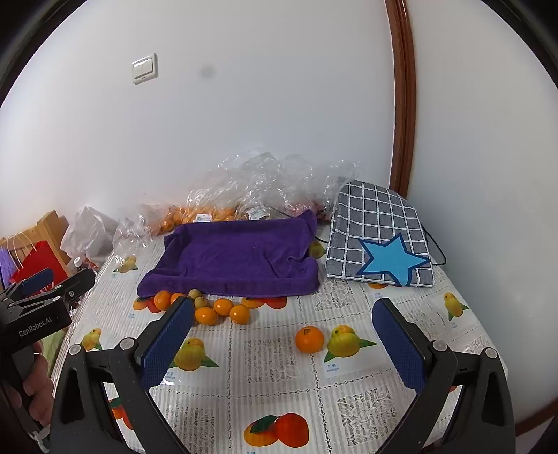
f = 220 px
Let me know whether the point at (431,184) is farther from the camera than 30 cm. yes
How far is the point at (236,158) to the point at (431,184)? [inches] roughly 23.6 in
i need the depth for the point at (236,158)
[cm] roughly 61.2 cm
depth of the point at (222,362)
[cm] roughly 27.9 cm
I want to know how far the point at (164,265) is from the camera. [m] roughly 0.428 m
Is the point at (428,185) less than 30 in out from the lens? yes
